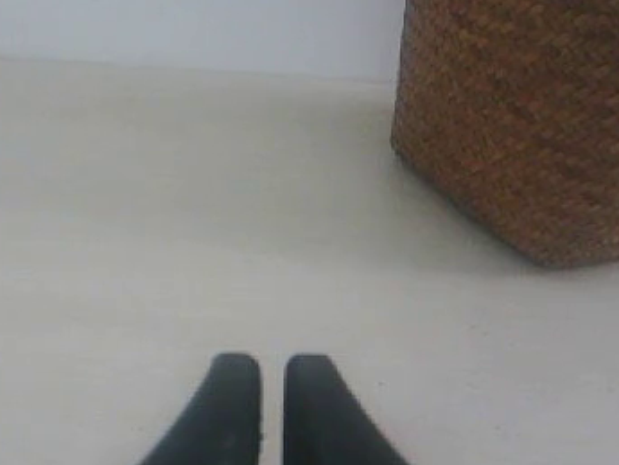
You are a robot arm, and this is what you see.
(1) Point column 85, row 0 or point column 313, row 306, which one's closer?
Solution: point column 313, row 306
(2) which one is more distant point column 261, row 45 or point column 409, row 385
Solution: point column 261, row 45
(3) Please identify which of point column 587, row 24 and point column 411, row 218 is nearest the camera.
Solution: point column 587, row 24
